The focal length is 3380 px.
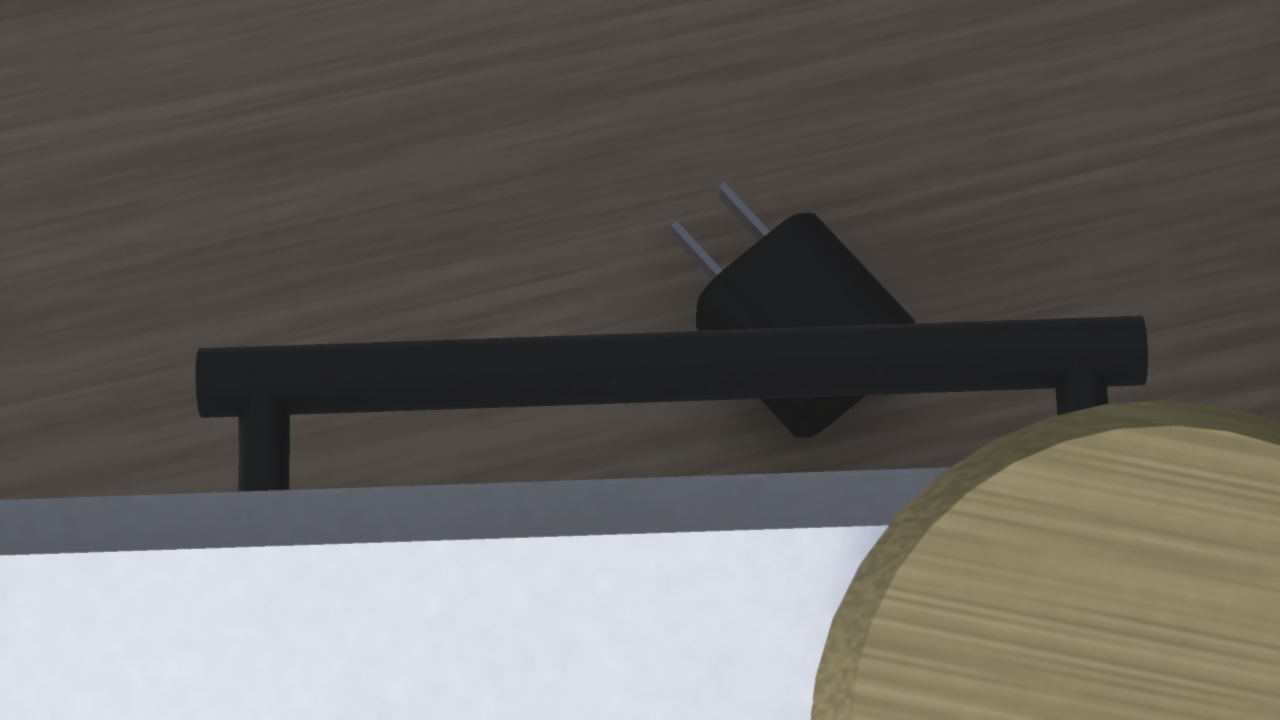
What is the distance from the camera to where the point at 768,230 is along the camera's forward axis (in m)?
0.68

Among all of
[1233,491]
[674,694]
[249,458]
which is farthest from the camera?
[249,458]

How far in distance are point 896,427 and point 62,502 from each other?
24.5cm

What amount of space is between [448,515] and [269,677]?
37 millimetres

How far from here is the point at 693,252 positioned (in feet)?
2.23

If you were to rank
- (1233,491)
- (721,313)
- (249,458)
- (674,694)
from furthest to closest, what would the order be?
(721,313) → (249,458) → (674,694) → (1233,491)

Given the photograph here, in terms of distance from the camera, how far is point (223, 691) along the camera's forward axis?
0.46 metres

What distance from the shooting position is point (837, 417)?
0.68 m

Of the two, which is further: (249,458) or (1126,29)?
(1126,29)

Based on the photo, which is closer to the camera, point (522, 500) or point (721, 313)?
point (522, 500)

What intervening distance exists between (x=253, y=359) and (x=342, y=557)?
0.07 metres

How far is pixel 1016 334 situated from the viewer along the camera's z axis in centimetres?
52.2

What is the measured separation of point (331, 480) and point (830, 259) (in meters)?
0.11

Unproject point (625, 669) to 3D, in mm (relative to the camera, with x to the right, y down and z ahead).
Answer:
(-2, 42, 455)

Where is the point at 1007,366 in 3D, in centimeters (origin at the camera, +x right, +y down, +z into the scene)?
(5.7, 0.1, 52.1)

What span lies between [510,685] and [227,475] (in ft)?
0.78

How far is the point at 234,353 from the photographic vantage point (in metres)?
0.52

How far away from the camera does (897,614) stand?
0.34m

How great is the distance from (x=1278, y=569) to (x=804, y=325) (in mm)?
321

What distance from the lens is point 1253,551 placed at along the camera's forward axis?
0.34m

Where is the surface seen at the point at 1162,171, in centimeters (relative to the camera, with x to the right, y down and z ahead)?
(10.8, -3.9, 69.9)

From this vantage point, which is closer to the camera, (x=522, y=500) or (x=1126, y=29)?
(x=522, y=500)

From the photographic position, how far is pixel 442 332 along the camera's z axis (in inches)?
27.21
